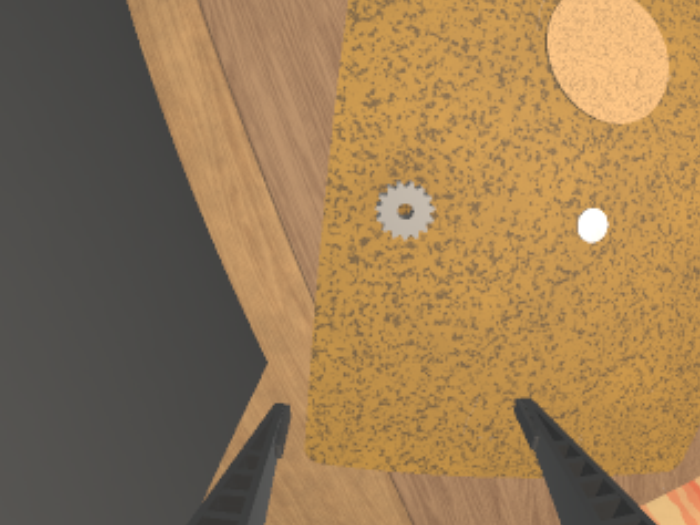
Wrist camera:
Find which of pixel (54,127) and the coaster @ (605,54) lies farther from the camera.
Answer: pixel (54,127)
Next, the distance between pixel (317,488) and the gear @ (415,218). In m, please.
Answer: 1.088 metres
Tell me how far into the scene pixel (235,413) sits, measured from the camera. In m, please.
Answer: 0.772 metres
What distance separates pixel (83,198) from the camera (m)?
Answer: 0.546 metres
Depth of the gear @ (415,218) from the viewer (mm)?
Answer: 229 millimetres
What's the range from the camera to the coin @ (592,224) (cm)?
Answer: 23.7 centimetres
